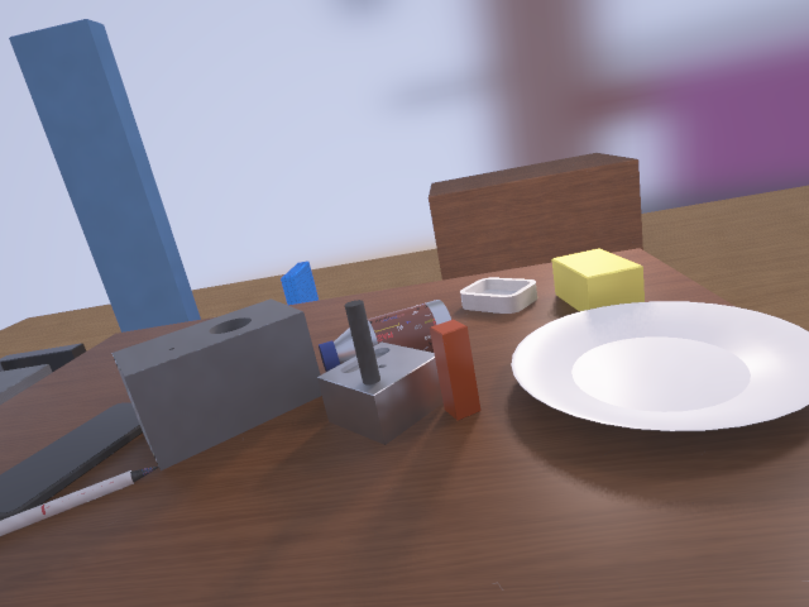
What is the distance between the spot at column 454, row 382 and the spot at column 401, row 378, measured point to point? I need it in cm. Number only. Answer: 4
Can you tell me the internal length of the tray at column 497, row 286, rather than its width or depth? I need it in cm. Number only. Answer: 7
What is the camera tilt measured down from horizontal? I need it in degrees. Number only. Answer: 17
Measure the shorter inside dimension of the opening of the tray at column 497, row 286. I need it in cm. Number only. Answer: 5
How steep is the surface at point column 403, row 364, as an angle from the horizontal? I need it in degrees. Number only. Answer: 0
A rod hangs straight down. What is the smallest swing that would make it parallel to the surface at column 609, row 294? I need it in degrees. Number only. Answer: 0
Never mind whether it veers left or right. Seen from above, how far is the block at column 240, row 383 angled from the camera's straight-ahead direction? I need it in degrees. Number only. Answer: 58
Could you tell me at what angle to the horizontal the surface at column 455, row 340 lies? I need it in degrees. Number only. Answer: 90
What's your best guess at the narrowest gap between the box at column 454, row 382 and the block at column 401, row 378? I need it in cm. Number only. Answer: 1
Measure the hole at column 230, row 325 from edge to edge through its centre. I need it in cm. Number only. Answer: 4
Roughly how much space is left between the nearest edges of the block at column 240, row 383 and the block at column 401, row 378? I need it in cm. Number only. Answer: 4
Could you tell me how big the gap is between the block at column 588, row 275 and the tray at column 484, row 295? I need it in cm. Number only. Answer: 2
